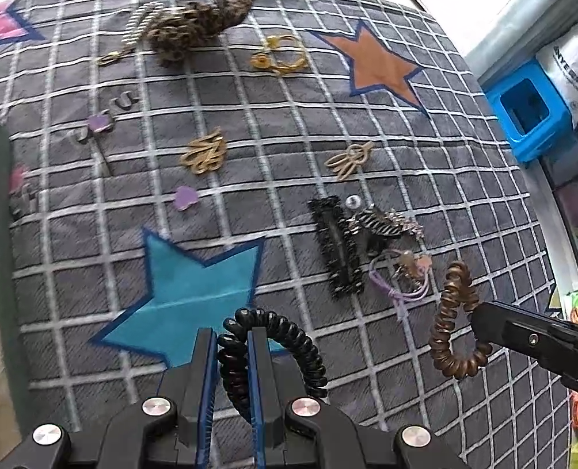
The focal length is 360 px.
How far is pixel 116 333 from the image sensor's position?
206 millimetres

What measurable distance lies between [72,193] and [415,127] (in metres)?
0.337

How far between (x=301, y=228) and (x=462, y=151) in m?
0.239

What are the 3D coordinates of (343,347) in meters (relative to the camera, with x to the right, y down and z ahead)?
(0.043, 0.084, 0.255)

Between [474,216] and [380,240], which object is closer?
[380,240]

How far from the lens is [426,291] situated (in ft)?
0.970

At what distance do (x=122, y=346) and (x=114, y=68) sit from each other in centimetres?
24.3

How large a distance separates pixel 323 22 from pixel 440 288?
329mm

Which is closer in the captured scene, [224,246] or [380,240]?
[224,246]

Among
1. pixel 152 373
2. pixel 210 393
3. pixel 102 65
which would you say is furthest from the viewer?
pixel 102 65

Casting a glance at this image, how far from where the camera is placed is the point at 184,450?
0.067 m

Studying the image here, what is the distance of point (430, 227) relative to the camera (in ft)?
1.054

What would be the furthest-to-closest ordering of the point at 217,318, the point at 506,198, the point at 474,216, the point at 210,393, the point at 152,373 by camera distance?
the point at 506,198, the point at 474,216, the point at 217,318, the point at 152,373, the point at 210,393

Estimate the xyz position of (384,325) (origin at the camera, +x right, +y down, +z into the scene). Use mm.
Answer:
(78, 71, 272)

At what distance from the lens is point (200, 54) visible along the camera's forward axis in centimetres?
30.2

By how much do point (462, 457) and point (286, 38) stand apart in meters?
0.452

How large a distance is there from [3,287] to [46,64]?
220 millimetres

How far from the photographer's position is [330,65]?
1.153ft

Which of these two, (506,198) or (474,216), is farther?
(506,198)

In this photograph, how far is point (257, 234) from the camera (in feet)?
0.857

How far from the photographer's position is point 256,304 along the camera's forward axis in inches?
9.58

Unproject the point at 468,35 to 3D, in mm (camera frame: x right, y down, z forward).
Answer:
(898, -938, 1351)

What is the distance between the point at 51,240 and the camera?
20.8cm
